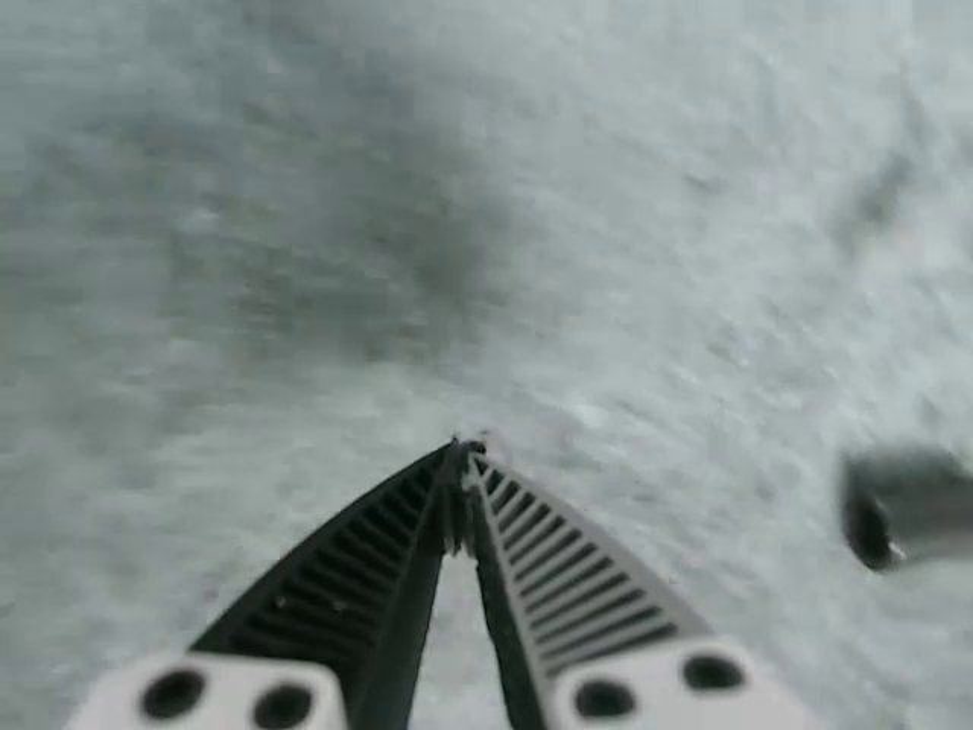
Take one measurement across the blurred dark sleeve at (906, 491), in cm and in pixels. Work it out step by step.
Real span ≈ 2.7 cm
Opposite edges: (906, 449), (906, 564)
Apparent span = 564 - 449 = 115 px
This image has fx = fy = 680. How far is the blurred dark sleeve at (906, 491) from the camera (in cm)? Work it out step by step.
Depth = focal length × real span / apparent span = 680 × 2.7 / 115 = 16.0 cm
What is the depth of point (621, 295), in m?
0.16
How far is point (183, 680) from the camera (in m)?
0.07
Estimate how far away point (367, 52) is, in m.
0.15
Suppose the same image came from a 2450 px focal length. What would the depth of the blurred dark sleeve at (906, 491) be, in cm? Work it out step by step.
Depth = focal length × real span / apparent span = 2450 × 2.7 / 115 = 57.5 cm
